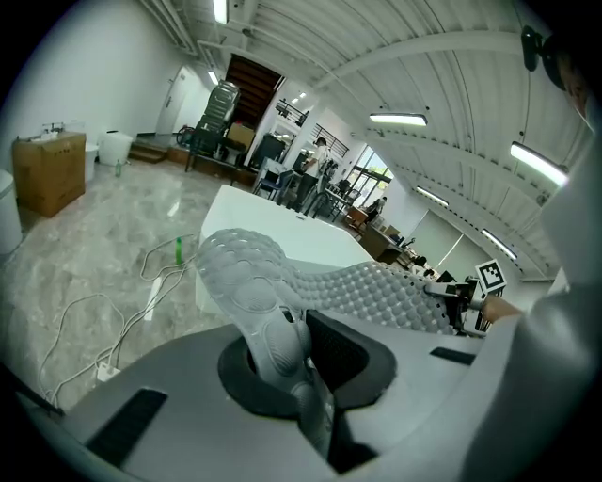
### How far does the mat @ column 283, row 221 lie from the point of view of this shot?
1.209 m or so.

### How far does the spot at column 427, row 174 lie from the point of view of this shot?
3.133 m or so.

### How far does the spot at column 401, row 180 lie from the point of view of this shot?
4.424 m or so.

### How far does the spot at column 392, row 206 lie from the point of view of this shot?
5.164 m or so.

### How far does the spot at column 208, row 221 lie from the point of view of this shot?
0.554 m or so.

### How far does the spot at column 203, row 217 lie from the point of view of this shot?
1.451 m or so.

